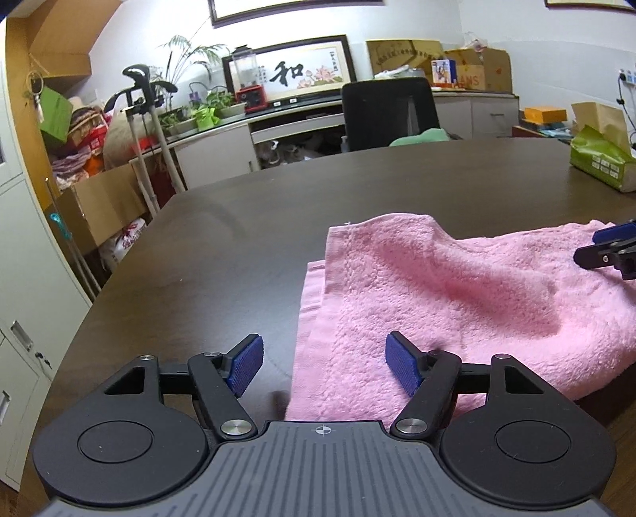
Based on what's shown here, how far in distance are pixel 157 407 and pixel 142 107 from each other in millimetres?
1435

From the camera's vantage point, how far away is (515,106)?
139.7cm

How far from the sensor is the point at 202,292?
251mm

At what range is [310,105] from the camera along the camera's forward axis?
53.17 inches

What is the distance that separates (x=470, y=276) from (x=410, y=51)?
7.301 ft

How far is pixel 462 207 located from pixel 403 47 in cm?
205.7

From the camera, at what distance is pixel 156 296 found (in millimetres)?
258

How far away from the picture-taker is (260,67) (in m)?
1.626

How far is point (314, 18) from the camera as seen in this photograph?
148.2 cm

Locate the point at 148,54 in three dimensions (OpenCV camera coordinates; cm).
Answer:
(-124.3, -150.6, 138.4)

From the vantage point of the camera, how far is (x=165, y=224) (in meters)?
0.419

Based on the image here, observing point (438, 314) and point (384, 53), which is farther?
point (384, 53)

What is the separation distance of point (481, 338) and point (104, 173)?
5.433 ft

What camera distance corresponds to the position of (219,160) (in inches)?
54.99

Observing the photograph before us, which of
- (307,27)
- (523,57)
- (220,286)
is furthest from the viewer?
(307,27)

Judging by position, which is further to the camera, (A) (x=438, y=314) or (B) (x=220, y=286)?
(B) (x=220, y=286)

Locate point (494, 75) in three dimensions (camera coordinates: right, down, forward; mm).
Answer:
(1069, -1226, 1352)
